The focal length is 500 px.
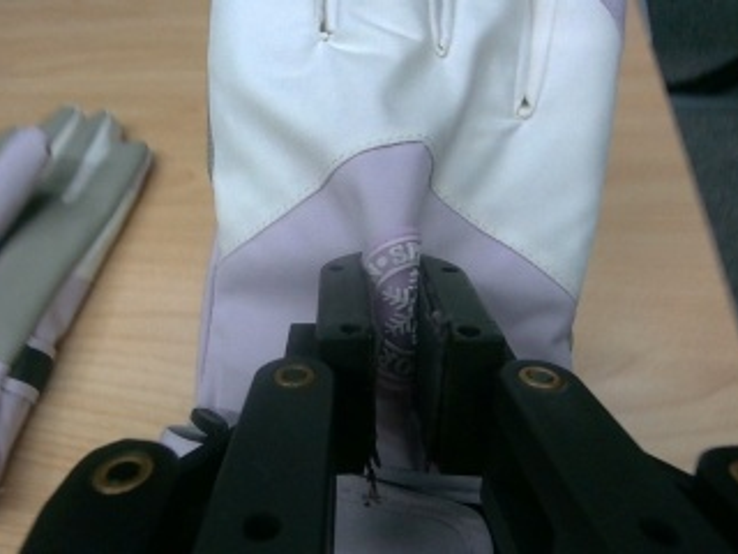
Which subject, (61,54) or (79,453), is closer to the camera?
(79,453)

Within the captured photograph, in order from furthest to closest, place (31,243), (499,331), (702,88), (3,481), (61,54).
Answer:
(702,88), (61,54), (31,243), (3,481), (499,331)

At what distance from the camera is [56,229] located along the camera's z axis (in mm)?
248

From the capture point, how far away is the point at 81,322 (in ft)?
0.81

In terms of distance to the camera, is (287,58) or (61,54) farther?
(61,54)

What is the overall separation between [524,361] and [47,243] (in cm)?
24.9

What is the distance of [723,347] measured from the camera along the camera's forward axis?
21.4 cm

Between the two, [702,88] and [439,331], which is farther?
[702,88]

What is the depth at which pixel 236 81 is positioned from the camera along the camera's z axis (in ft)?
0.41

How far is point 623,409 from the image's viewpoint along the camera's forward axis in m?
0.20

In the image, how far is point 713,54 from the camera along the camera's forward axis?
124.5cm

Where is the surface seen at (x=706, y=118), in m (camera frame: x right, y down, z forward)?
(0.736, -0.346, 1.135)

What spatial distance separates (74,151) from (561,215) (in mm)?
281

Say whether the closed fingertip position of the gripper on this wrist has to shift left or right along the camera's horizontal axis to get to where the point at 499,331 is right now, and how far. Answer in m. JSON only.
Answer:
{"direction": "right", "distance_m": 0.018}

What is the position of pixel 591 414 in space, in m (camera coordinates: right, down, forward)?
(0.028, 0.017, 0.065)

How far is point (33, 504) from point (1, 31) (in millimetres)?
435

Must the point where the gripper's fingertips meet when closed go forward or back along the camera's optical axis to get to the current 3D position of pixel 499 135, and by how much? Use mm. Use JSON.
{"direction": "forward", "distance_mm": 22}

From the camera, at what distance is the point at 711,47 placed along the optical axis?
4.135ft

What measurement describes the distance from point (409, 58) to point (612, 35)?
0.198ft

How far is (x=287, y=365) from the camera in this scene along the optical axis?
0.07m

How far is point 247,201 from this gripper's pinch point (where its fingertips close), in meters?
0.04

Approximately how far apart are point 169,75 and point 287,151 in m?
0.30

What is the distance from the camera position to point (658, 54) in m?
1.26

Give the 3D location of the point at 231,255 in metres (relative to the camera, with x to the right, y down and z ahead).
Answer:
(-0.036, -0.006, 0.128)

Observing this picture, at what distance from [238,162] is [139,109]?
0.26 metres

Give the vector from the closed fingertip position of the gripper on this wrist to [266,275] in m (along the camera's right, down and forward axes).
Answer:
(-0.028, -0.007, 0.013)

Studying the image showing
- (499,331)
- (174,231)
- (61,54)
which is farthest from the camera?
(61,54)
